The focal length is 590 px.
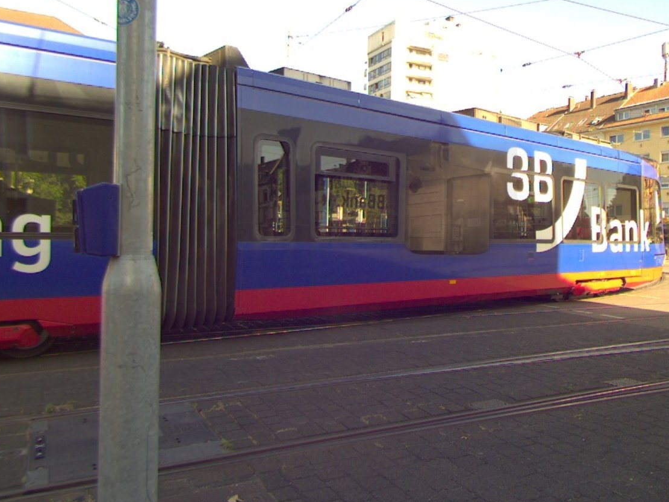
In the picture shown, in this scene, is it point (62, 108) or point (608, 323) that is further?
point (608, 323)

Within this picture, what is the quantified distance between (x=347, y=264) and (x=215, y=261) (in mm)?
1916

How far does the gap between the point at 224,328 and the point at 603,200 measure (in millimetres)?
8689

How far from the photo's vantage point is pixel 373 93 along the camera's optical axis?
8484 mm

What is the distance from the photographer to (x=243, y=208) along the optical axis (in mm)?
7422

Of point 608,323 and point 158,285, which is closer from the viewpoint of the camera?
point 158,285

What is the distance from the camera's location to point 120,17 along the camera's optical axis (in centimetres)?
159

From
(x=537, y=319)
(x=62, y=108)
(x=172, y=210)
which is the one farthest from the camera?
(x=537, y=319)

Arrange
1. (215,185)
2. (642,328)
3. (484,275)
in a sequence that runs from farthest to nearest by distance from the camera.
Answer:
(484,275)
(642,328)
(215,185)

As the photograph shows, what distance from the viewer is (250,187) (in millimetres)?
7481

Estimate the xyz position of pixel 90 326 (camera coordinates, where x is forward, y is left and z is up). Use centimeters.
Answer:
(655, 256, -76)

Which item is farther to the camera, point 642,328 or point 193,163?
point 642,328

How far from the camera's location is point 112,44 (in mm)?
1604

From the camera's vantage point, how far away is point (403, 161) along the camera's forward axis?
28.9ft

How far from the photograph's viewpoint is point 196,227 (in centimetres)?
700

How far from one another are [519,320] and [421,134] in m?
3.13

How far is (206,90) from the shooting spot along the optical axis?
7153 millimetres

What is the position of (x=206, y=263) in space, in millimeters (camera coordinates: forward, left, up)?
(7178, 1497, -142)

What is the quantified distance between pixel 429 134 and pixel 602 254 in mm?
5773

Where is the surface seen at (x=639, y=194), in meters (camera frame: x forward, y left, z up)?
(13.57, -7.31, 1.29)

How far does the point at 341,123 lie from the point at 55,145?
12.8 feet

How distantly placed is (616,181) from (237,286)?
30.6 feet

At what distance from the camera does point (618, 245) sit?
12864mm
